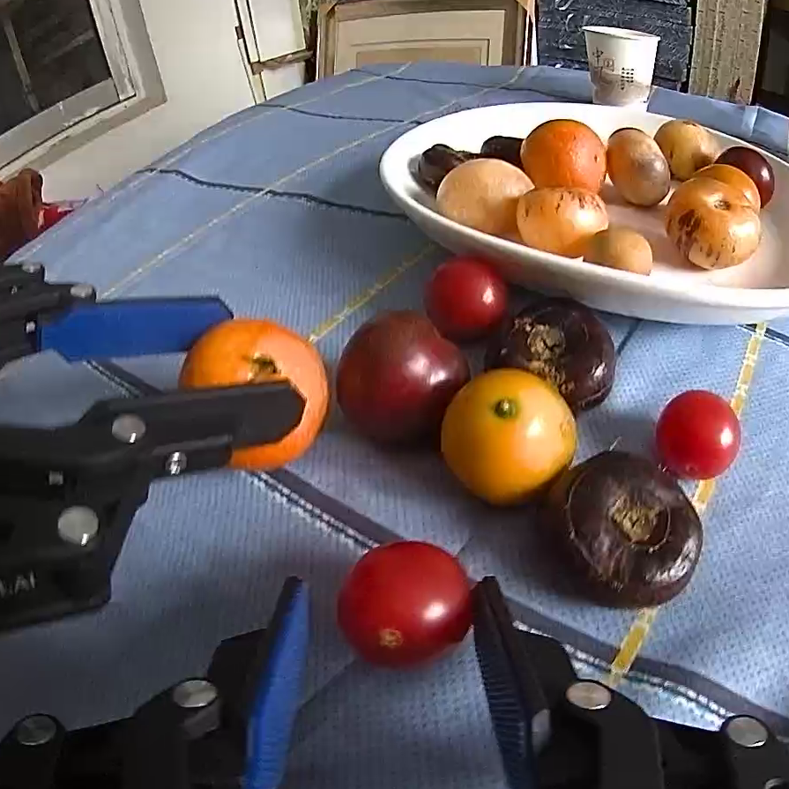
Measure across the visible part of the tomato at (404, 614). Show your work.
Physical span ≈ 2.9 cm
Opposite edges: (404, 540), (404, 669)
Span in pixels = 669 − 540 = 129 px
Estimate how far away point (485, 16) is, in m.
0.98
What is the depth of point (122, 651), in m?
0.14
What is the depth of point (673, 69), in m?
0.92
